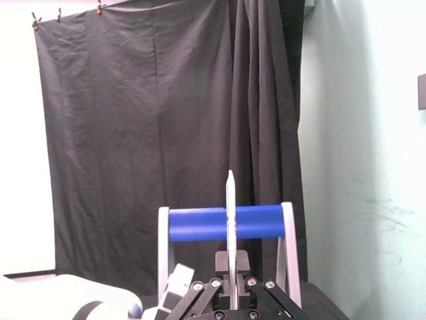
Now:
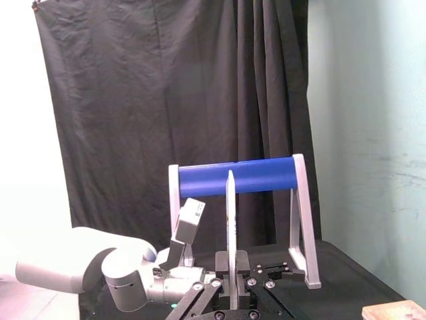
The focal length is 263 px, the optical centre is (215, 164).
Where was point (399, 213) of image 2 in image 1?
[383, 255]
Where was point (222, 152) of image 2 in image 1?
[213, 182]
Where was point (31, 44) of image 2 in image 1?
[28, 61]
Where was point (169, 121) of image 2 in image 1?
[161, 146]
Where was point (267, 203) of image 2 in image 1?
hidden
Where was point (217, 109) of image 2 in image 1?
[210, 139]
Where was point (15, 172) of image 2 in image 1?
out of view
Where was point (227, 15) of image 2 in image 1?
[225, 50]
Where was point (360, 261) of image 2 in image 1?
[345, 298]
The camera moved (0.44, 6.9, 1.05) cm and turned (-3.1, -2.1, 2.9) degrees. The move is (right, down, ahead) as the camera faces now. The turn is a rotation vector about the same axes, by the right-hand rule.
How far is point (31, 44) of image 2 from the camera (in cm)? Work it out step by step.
In image 1: (28, 61)
Lens distortion: small
Corrected for the turn = (28, 61) rotated by (3.1, 2.1, -2.9) degrees = (33, 57)
Parallax in y = 57 − 44 = 13 px
Pixels from centre = 57 − 164 = -107 px
Depth = (focal length × move down − pixels from centre × move ahead) / parallax = (263 × 6.9 − (-107) × 1.05) / 13 = (1814.7 − (-112.35)) / 13 = 1927.05 / 13 = 148.2 cm
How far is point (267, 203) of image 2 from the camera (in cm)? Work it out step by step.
In image 1: hidden, so can't triangulate
Estimated depth ≈ 113.0 cm
